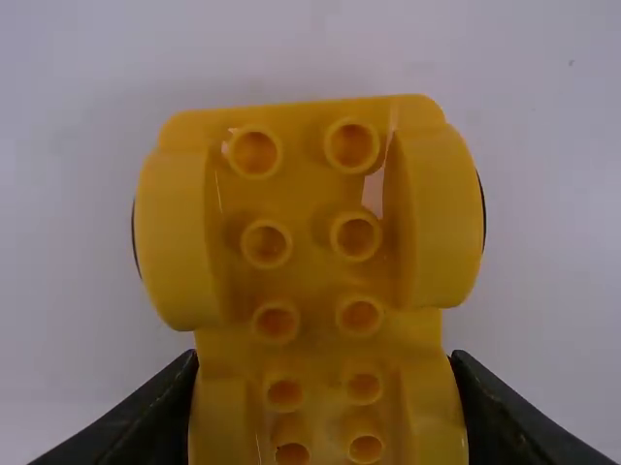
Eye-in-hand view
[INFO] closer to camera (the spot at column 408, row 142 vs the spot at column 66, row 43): the spot at column 408, row 142
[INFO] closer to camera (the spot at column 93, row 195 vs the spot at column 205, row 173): the spot at column 205, row 173
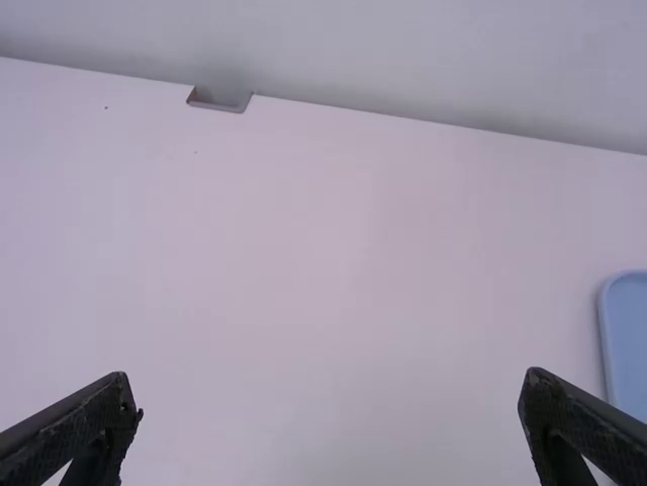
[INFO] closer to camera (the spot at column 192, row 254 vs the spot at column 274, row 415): the spot at column 274, row 415
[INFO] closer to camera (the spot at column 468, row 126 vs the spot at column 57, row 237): the spot at column 57, row 237
